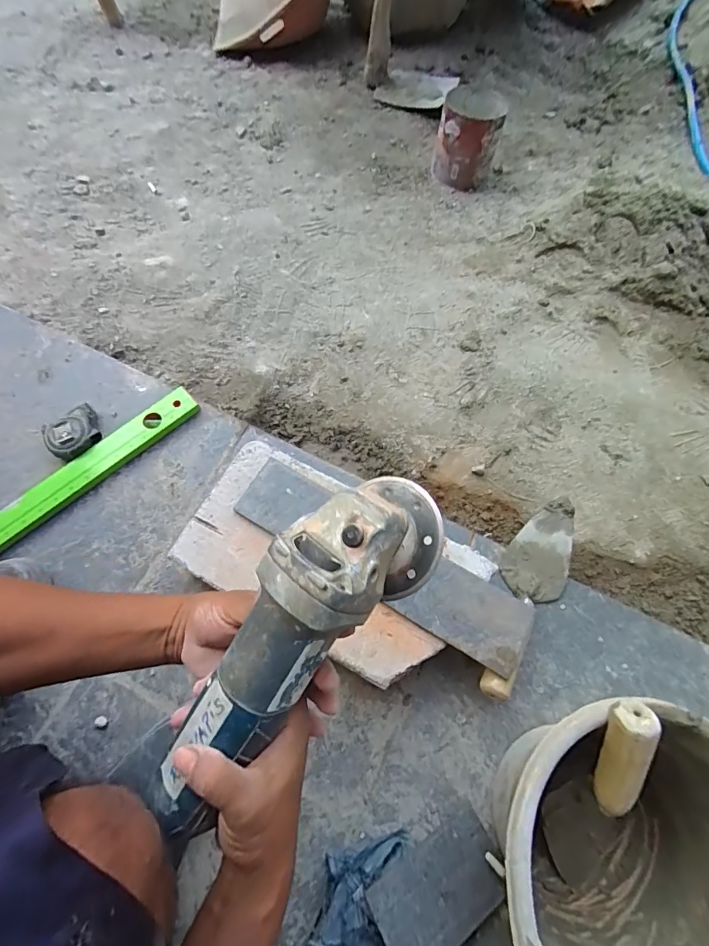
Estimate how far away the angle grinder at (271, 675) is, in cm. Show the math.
Endpoints: (441, 517), (162, 826)
Real size ≈ 27.5 cm
Size in the image = √((441 - 162)² + (826 - 517)²) = 416 px
Focal length ≈ 420 px
Distance = focal length × real size / size in the image = 420 × 27.5 / 416 = 27.8 cm
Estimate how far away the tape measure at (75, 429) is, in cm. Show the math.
Endpoints: (47, 449), (99, 419)
Real size ≈ 9.4 cm
Size in the image = √((99 - 47)² + (449 - 419)²) = 60 px
Distance = focal length × real size / size in the image = 420 × 9.4 / 60 = 65.8 cm
